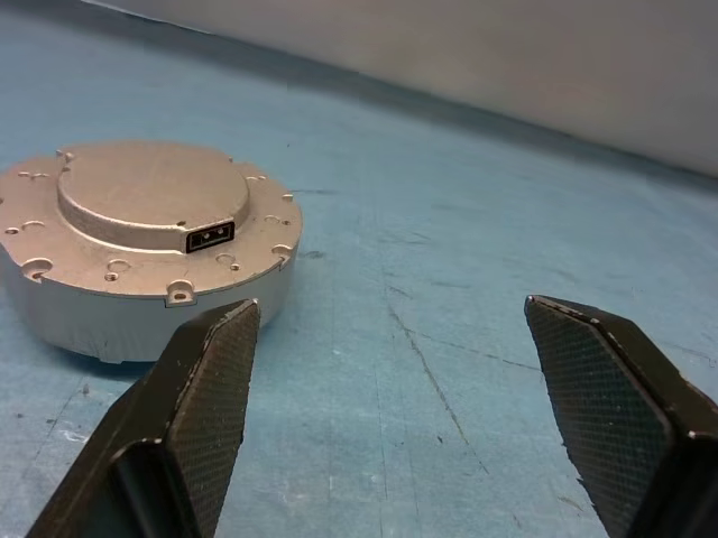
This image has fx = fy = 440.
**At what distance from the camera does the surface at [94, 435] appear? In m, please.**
0.061m

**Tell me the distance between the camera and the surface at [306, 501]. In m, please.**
0.134m

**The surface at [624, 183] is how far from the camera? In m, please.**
0.523m

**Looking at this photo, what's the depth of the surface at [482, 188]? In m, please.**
0.383m

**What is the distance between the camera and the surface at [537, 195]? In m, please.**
0.408m

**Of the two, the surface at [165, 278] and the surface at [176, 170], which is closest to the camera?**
the surface at [165, 278]

